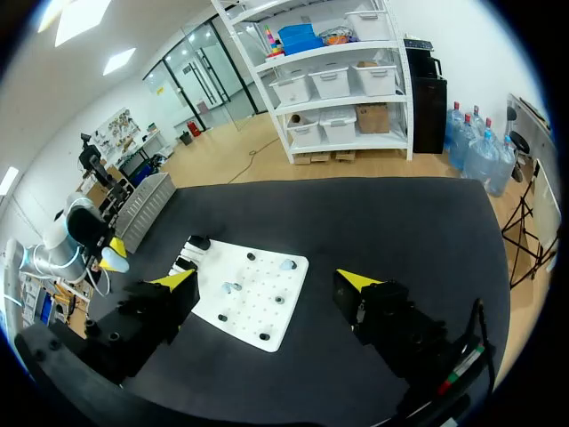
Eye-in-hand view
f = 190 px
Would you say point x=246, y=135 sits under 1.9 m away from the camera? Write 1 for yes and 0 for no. 0
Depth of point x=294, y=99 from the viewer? 1.33 m
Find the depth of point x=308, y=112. 1.50 m
